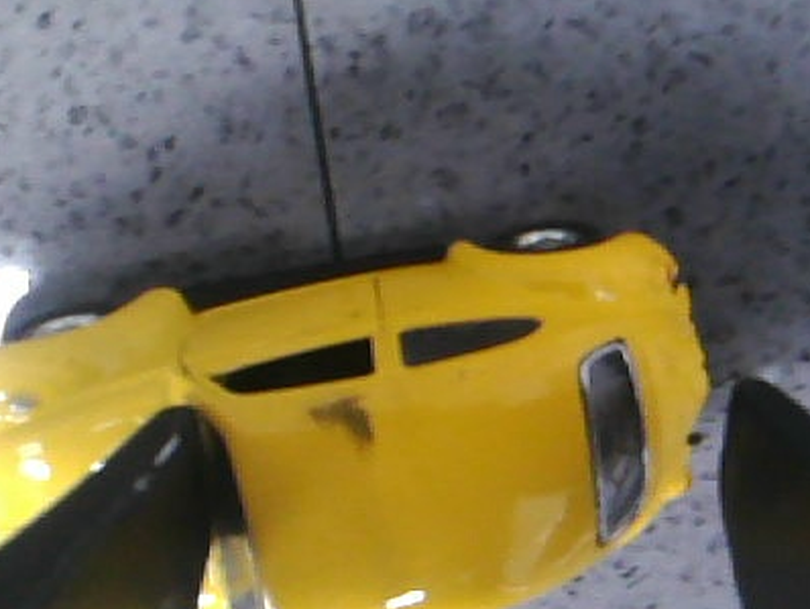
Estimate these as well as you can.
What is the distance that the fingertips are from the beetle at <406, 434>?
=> 1.2 centimetres
